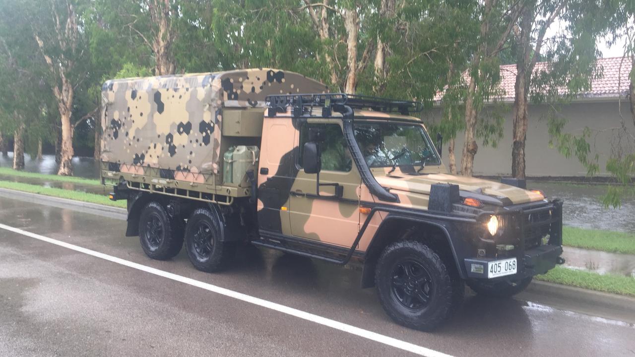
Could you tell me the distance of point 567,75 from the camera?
39.9ft

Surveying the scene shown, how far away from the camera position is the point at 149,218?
8766mm

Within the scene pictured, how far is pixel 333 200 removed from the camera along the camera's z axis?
631cm

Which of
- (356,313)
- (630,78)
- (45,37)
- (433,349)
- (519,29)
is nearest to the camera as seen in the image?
(433,349)

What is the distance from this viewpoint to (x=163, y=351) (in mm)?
4984

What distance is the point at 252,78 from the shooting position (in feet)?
25.0

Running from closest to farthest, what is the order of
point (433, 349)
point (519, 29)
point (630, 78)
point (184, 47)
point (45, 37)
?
point (433, 349) → point (630, 78) → point (519, 29) → point (184, 47) → point (45, 37)

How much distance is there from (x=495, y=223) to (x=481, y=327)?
4.30 feet

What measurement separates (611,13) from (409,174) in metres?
6.45

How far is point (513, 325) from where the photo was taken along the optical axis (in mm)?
5898

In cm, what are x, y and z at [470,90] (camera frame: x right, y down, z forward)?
(305, -176, 1087)

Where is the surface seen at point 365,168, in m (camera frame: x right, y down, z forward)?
(0.53, -0.11, 6.03)

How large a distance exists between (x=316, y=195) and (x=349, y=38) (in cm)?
513

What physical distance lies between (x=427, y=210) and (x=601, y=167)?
16.3 meters

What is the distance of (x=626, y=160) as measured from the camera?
9641 millimetres

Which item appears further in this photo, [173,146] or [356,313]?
[173,146]

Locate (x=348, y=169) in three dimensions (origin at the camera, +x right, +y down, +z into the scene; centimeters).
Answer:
(35, -10, 621)

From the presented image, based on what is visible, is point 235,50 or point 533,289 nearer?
point 533,289

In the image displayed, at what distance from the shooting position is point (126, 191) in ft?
30.4

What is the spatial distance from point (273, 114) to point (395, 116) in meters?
1.55

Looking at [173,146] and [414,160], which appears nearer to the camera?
[414,160]

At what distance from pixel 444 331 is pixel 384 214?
135cm

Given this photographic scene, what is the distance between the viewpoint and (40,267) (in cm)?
788
